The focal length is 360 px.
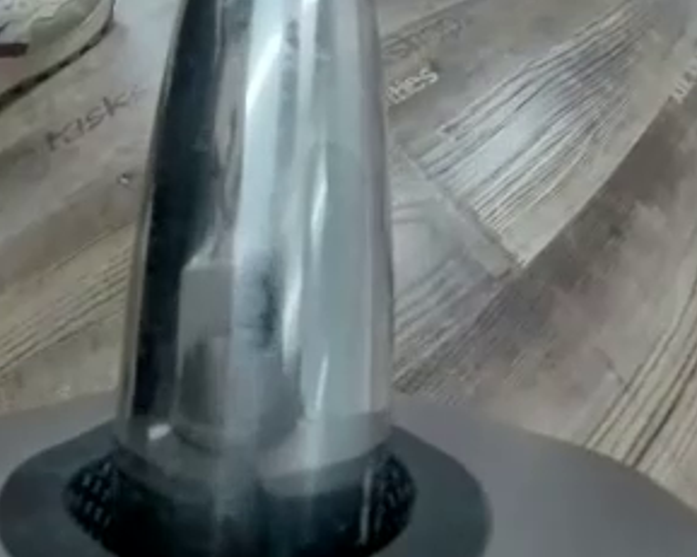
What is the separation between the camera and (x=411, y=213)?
21.8 cm

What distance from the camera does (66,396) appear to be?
0.552ft

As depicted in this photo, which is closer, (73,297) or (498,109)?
(73,297)

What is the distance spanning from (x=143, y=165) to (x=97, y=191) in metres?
0.038

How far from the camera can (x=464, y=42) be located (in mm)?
273

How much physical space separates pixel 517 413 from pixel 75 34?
1.479ft

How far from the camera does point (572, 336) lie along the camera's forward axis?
19.9 centimetres

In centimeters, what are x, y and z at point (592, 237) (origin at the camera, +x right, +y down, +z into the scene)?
(15.1, -2.0, 21.9)

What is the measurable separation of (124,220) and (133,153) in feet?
0.185

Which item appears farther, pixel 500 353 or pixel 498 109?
pixel 498 109

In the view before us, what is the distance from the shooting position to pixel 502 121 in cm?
24.5

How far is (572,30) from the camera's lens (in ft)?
0.948

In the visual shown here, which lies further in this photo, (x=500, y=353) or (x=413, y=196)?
(x=413, y=196)

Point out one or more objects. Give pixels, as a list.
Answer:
- metal wand [266,75]

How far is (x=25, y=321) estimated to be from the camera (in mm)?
177

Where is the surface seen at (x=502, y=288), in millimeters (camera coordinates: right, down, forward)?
(85, 7, 206)

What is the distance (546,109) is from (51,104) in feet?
1.359

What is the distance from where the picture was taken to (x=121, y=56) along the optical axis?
253mm
